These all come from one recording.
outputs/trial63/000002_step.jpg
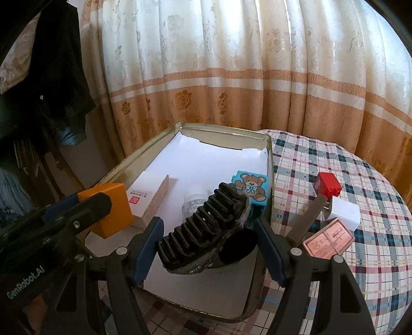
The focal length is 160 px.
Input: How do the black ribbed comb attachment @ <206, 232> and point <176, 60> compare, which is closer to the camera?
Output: The black ribbed comb attachment @ <206, 232>.
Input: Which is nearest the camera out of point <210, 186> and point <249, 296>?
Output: Point <249, 296>.
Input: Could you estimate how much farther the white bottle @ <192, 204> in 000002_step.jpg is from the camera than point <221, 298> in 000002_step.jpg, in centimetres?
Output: 4.3cm.
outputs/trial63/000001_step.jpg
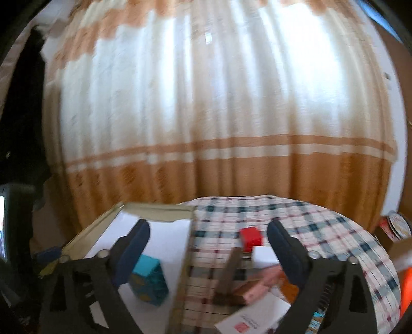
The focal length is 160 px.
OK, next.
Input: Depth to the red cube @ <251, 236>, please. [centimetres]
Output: 24.7cm.
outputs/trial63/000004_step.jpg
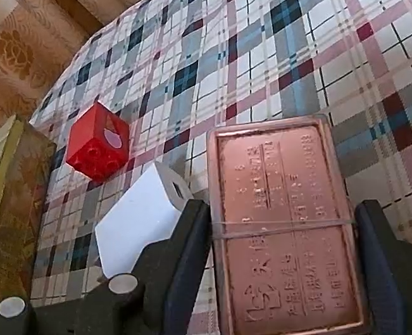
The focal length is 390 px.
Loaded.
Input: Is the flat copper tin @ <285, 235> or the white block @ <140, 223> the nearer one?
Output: The flat copper tin.
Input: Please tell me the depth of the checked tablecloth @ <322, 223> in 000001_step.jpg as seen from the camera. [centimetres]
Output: 27.0cm.
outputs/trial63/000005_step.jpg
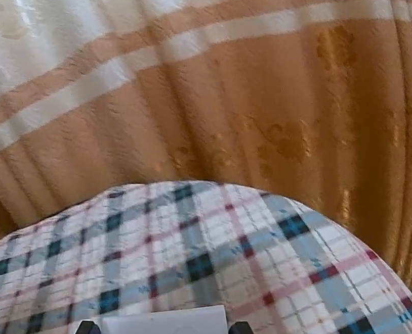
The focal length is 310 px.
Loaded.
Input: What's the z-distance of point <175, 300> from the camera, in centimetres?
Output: 21.3cm.
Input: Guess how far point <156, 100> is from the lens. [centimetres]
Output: 41.2cm.
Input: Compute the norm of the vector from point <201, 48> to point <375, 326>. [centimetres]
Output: 35.7cm.
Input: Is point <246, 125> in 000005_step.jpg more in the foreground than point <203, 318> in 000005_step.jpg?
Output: No.
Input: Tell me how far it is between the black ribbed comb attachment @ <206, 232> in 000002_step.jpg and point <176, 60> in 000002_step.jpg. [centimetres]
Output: 61.3cm.
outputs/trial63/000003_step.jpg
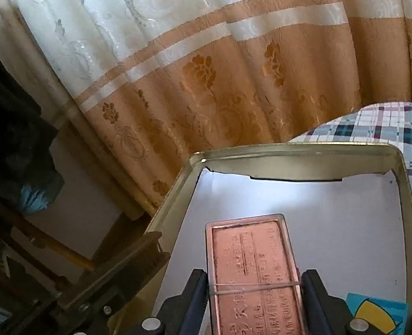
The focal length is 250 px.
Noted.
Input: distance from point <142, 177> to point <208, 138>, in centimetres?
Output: 43.1cm.
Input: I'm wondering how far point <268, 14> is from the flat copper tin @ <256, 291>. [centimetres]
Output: 41.1cm.
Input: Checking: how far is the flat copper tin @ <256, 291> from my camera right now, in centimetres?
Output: 9.7cm.
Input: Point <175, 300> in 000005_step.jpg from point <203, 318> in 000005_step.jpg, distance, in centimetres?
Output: 11.8cm.
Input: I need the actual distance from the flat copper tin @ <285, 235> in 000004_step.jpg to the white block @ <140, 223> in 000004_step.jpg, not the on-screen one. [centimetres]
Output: 8.4cm.
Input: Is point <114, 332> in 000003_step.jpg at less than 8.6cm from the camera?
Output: No.
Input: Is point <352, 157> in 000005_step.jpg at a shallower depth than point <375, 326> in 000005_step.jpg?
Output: No.
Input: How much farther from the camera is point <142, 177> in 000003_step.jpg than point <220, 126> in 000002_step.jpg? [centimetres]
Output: 63.3cm.
